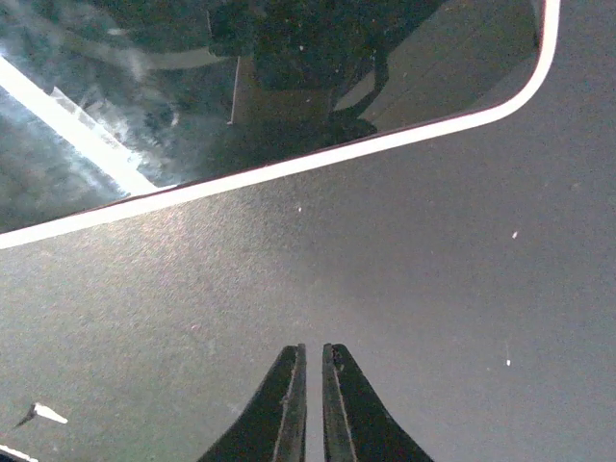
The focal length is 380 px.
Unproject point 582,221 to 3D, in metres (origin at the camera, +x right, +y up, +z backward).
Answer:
(0.085, 0.003, -0.114)

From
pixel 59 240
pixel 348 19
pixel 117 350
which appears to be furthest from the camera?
pixel 117 350

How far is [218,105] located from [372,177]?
0.044 meters

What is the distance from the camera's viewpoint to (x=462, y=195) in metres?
0.107

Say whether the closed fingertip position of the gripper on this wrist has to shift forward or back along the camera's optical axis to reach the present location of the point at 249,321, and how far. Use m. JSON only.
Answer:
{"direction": "forward", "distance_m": 0.028}

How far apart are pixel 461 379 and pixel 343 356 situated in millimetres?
85

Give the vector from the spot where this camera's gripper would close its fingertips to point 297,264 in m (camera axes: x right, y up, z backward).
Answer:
(-0.005, 0.024, -0.019)

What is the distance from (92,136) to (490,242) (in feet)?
0.377

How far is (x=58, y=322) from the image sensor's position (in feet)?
0.392

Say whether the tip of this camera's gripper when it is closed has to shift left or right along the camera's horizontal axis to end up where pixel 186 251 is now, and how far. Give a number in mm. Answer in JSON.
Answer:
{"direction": "left", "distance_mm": 37}

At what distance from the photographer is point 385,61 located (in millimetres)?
89

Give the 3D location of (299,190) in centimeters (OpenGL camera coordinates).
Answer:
(-0.1, 1.2, -10.3)

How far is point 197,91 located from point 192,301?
6.3 cm

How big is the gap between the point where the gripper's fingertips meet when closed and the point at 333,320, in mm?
31

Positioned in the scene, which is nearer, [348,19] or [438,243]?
[348,19]

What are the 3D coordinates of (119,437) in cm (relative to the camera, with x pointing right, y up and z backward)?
(-7.3, -8.1, -14.7)

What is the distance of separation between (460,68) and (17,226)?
0.123 metres

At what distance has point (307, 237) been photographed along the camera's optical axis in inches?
4.35

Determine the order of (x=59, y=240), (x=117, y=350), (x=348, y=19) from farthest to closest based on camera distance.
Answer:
(x=117, y=350)
(x=59, y=240)
(x=348, y=19)

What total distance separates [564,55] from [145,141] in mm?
106

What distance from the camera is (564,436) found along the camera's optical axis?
165 millimetres

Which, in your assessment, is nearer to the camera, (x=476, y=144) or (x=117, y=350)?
(x=476, y=144)

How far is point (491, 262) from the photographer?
0.389 feet

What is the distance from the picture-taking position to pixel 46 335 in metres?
0.121

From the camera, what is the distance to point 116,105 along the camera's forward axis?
90mm

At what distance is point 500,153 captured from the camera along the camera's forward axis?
0.102m
